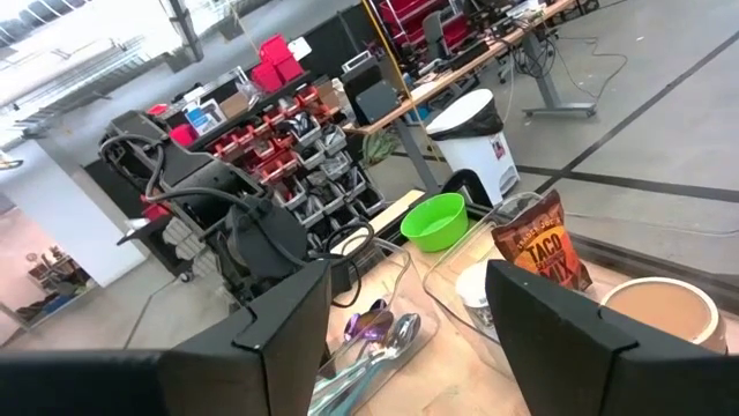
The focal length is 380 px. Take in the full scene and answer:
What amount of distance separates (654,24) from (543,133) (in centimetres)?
179.8

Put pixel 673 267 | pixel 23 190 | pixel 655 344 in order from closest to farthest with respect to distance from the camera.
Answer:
1. pixel 655 344
2. pixel 673 267
3. pixel 23 190

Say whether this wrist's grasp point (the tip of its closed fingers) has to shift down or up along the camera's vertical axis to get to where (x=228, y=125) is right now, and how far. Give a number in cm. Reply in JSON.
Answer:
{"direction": "up", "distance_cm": 50.1}

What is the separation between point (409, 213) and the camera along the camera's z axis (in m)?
0.68

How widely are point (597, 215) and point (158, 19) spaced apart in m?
4.46

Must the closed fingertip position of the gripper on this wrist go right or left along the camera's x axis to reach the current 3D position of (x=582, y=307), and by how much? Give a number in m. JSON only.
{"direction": "right", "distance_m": 0.031}

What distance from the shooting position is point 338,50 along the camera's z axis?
4.81 meters

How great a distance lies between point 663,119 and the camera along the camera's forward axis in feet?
6.96

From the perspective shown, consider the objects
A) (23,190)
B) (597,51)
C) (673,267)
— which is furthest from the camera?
(23,190)

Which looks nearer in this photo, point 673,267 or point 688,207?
point 673,267

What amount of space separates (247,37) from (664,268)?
205.45 inches

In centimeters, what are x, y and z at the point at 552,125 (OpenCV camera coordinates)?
(136.5, -64.7, 280.4)

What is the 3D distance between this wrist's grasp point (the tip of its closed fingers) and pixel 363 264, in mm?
588

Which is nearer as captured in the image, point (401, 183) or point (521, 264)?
point (521, 264)

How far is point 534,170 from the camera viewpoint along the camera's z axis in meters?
2.41

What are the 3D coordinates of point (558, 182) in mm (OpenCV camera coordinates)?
(1087, -170, 2166)

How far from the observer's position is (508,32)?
238.5cm

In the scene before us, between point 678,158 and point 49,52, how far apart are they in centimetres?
515.7

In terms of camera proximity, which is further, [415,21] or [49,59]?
[415,21]

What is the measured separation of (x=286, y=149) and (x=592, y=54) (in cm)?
312.2

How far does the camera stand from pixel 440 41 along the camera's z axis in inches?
125.04

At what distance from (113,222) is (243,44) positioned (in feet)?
9.28

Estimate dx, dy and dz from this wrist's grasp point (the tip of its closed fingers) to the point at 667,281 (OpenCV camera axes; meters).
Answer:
(0.176, 0.026, 0.124)

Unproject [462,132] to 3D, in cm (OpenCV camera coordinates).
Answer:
(50.7, -44.0, 208.4)

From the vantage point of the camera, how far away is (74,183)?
4559mm

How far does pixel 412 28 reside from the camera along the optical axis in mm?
4606

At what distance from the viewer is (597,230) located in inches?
17.18
